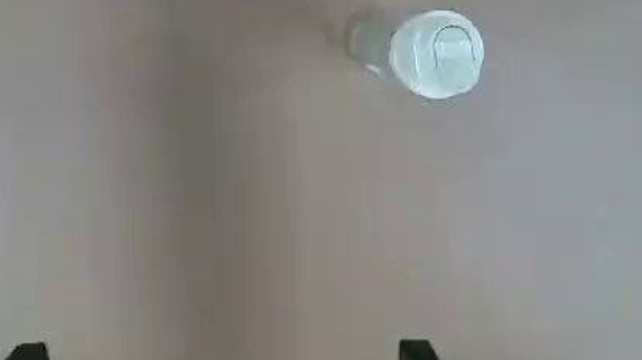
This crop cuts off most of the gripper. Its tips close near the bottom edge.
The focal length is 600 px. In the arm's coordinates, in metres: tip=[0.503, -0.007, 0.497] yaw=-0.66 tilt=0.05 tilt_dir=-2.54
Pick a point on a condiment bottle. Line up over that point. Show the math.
Condiment bottle: pixel (425, 50)
Where the gripper would land: (263, 109)
Offset right in the picture ≈ 0.112 m
Offset up in the picture ≈ 0.068 m
Picture right, in the arm's axes = (cos(yaw), sin(yaw)) = (cos(-0.66), sin(-0.66)) = (0.790, -0.613)
Picture up, in the arm's axes = (-sin(yaw), cos(yaw)) = (0.613, 0.790)
Move = offset right × picture right + offset up × picture up = 0.112 × (0.790, -0.613) + 0.068 × (0.613, 0.790) = (0.130, -0.015) m
Target = tip + move = (0.503, -0.007) + (0.130, -0.015) = (0.633, -0.022) m
Distance to move = √(0.130² + (-0.015)²) = 0.131 m
Lined up before the move (within 0.02 m)? 0.131 ≥ 0.02, so no
